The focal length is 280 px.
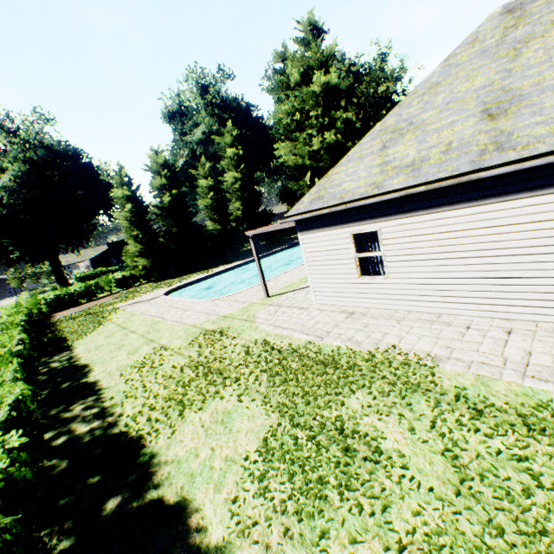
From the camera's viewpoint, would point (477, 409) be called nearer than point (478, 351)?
Yes

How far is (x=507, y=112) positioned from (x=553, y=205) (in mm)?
2304

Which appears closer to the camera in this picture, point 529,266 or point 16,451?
point 16,451

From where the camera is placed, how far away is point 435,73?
8656mm

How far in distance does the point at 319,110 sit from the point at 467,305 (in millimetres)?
33720

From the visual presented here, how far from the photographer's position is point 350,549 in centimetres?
294

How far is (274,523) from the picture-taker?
337 centimetres

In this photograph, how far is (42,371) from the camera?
10789 millimetres

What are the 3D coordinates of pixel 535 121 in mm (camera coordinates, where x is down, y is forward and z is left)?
(-3033, 5406, -5043)

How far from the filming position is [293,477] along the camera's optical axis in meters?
3.89

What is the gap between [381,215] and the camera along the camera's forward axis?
769 cm

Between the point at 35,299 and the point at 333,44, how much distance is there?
4025 cm

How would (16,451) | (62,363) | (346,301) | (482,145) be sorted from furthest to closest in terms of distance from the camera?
(62,363)
(346,301)
(482,145)
(16,451)

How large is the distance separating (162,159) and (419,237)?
30.0 metres

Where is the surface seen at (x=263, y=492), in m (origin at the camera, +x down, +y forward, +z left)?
(2.90, 3.74, 0.18)

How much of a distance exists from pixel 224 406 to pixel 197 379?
5.42 ft

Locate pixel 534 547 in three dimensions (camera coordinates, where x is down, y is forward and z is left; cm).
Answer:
(254, 260, -242)

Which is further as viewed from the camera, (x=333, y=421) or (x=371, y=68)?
(x=371, y=68)

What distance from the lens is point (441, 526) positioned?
2.90 m

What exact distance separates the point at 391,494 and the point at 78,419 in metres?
7.17

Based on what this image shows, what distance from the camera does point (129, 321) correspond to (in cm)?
1530

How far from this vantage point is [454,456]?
3.55 metres

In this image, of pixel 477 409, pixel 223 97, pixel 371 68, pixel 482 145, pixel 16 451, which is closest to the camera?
pixel 16 451
